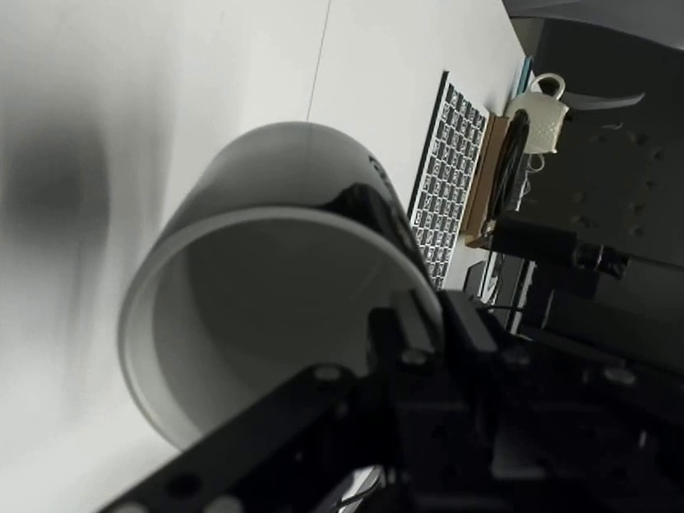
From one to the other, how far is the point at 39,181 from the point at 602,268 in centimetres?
112.5

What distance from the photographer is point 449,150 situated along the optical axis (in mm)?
705

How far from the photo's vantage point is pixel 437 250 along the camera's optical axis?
0.769 meters

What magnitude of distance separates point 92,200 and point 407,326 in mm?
129

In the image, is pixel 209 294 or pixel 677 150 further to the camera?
pixel 677 150

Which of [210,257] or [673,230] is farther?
[673,230]

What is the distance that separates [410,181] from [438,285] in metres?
0.224

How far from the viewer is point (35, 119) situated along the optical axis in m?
0.182

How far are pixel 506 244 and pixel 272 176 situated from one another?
3.489 feet

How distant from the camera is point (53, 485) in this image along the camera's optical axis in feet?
0.757

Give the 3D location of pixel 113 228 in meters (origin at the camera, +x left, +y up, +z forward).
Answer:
(0.087, 0.010, 0.226)

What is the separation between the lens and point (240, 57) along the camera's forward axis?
27.6cm

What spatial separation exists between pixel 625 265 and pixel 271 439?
1171mm

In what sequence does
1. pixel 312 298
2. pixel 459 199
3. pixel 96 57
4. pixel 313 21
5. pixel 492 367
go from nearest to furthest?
pixel 492 367, pixel 96 57, pixel 312 298, pixel 313 21, pixel 459 199

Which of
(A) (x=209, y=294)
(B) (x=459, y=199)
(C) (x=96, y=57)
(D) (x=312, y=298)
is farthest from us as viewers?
(B) (x=459, y=199)

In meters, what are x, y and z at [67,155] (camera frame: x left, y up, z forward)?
(0.091, 0.033, 0.197)

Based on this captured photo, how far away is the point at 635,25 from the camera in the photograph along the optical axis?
5.065 ft

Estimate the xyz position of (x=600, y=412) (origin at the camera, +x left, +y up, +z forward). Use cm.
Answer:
(-4.5, -2.7, 10.6)

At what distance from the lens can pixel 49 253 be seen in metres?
0.200

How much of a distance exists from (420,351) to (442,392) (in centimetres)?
1.8

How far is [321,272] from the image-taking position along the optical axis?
0.246 meters

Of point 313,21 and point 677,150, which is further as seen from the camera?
point 677,150

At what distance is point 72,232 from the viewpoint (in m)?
0.208
